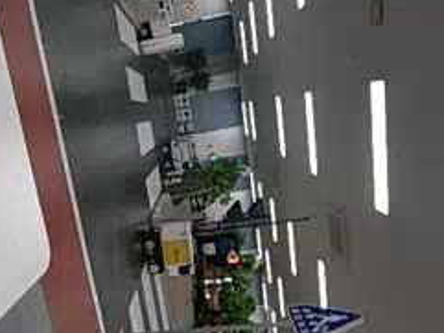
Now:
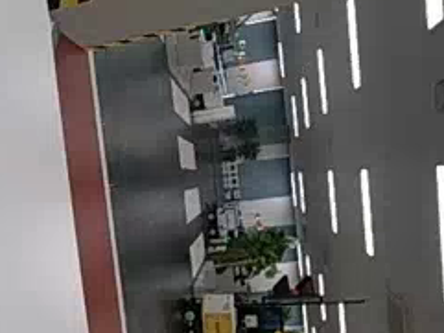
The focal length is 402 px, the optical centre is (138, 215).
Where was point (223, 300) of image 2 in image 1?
[180, 227]
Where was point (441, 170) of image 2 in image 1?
[374, 85]
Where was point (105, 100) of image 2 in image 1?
[46, 27]
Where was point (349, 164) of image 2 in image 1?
[294, 88]
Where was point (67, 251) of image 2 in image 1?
[12, 133]
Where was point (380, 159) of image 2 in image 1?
[322, 80]
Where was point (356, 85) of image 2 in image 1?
[300, 5]
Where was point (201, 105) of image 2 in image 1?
[149, 34]
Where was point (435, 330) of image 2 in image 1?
[368, 235]
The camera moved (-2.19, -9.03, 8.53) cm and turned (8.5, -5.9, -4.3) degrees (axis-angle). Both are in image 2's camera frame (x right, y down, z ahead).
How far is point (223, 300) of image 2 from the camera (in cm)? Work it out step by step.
Same point in image 1: (180, 227)
Lens distortion: small
Without the rotation = (180, 227) rotated by (-8.5, 5.9, 4.3) degrees = (220, 293)
Shift in y = 293 − 300 = -7 px, too small to triangulate
Depth by eye ≈ 556.5 cm
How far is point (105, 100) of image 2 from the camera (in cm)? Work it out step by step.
Same point in image 1: (46, 27)
Lens distortion: small
Without the rotation = (46, 27) rotated by (-8.5, 5.9, 4.3) degrees = (104, 93)
Shift in y = 93 − 100 = -7 px, too small to triangulate
Depth by eye ≈ 338.1 cm
